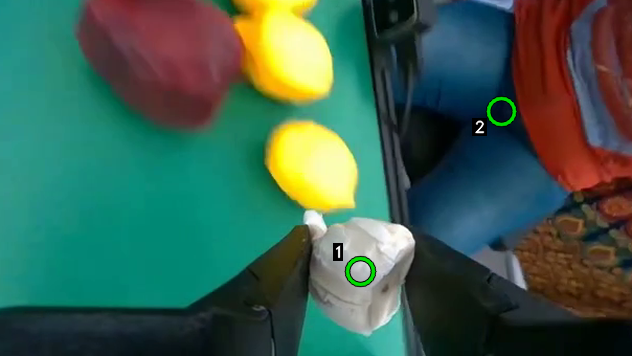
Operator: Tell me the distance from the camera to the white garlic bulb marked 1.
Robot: 3.5 inches
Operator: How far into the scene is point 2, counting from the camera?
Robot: 24.4 inches
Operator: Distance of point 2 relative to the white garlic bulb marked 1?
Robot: 25.2 inches
